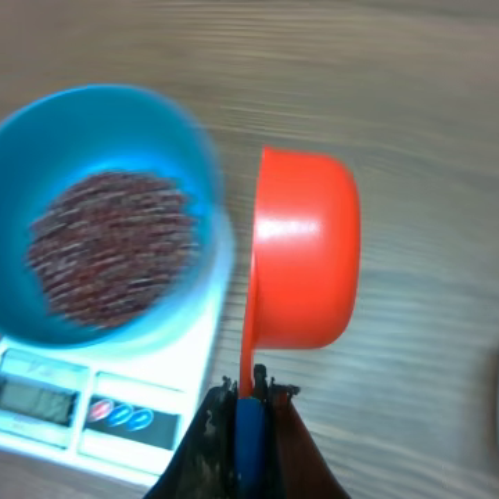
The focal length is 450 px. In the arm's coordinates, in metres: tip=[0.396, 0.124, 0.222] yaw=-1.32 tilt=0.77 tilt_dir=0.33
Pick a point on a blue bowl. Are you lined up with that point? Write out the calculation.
Blue bowl: pixel (96, 129)
Spot straight below the gripper: (288, 410)
Gap right in the picture ~ -0.130 m
Gap up in the picture ~ 0.185 m
Picture right, in the arm's axes = (cos(yaw), sin(yaw)) = (cos(-1.32), sin(-1.32)) = (0.248, -0.969)
Picture up, in the arm's axes = (-sin(yaw), cos(yaw)) = (0.969, 0.248)
Move = gap right * picture right + gap up * picture up = -0.130 * (0.248, -0.969) + 0.185 * (0.969, 0.248) = (0.147, 0.172) m
New position = tip + move = (0.396, 0.124) + (0.147, 0.172) = (0.543, 0.296) m
Distance to move = sqrt(0.147**2 + 0.172**2) = 0.226 m
Lined up (within 0.02 m)? 0.226 >= 0.02, so no
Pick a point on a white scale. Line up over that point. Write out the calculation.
White scale: pixel (88, 408)
Spot straight below the gripper: (288, 410)
Gap right in the picture ~ -0.136 m
Gap up in the picture ~ 0.001 m
Picture right, in the arm's axes = (cos(yaw), sin(yaw)) = (cos(-1.32), sin(-1.32)) = (0.248, -0.969)
Picture up, in the arm's axes = (-sin(yaw), cos(yaw)) = (0.969, 0.248)
Move = gap right * picture right + gap up * picture up = -0.136 * (0.248, -0.969) + 0.001 * (0.969, 0.248) = (-0.033, 0.132) m
New position = tip + move = (0.396, 0.124) + (-0.033, 0.132) = (0.363, 0.256) m
Distance to move = sqrt((-0.033)**2 + 0.132**2) = 0.136 m
Lined up to begin with (within 0.02 m)? 0.136 >= 0.02, so no
